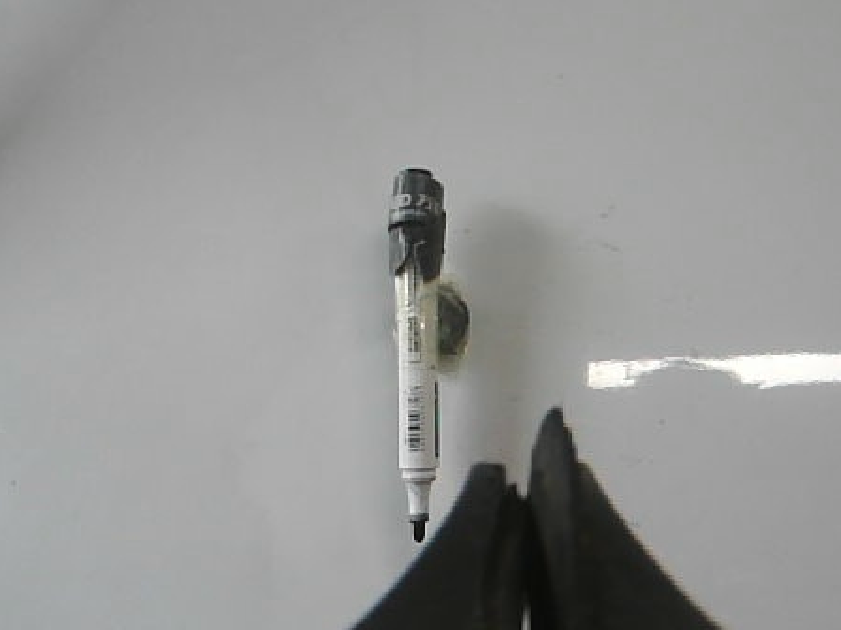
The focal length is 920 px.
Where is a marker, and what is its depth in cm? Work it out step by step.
Pixel: (416, 204)
Endpoints: (416, 170), (416, 540)
Apparent size = 540 - 170 = 370 px
Real size ≈ 14.0 cm
Depth = focal length · real size / apparent size = 920 · 14.0 / 370 = 34.8 cm
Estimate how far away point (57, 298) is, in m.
0.373
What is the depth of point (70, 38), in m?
0.388
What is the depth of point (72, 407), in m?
0.367
